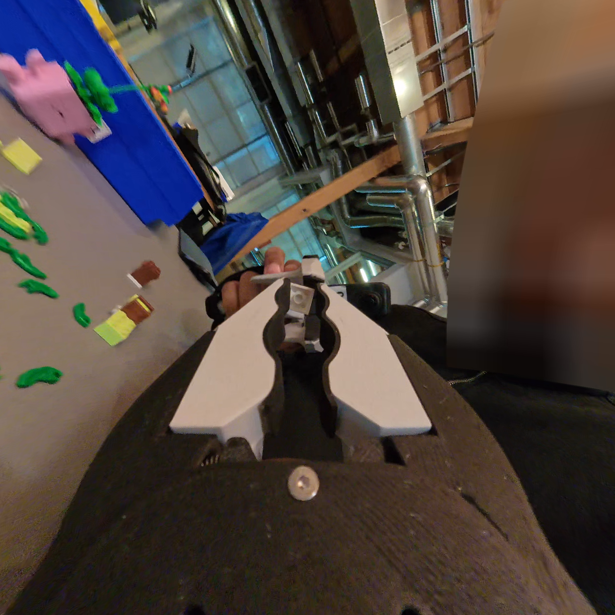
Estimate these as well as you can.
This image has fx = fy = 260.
[request] Find the distance between pixel (403, 151) and the camera.
A. 3.79 m B. 2.64 m
[reply] B. 2.64 m
[request] For my depth test, please say which of pixel (272, 487) and pixel (187, 117) is the farther object.
A. pixel (187, 117) B. pixel (272, 487)
[reply] A. pixel (187, 117)
[request] What depth does the camera see pixel (430, 136) at?
A. 2.79 m B. 1.83 m
[reply] A. 2.79 m
[request] Give an estimate of the distance between pixel (272, 487) and pixel (430, 136).
A. 0.92 m B. 7.05 m C. 1.82 m D. 3.58 m
[reply] D. 3.58 m
[request] Work out which of pixel (126, 281) and pixel (306, 140) is closer to the camera.
A. pixel (306, 140) B. pixel (126, 281)
[reply] B. pixel (126, 281)
[request] Compute the norm of the vector from pixel (126, 281) to pixel (603, 489).
A. 0.42 m B. 0.22 m C. 0.80 m D. 0.11 m
[reply] A. 0.42 m
[request] Less than 0.5 m from the camera: is that where pixel (603, 489) is?
A. Yes B. No
[reply] A. Yes
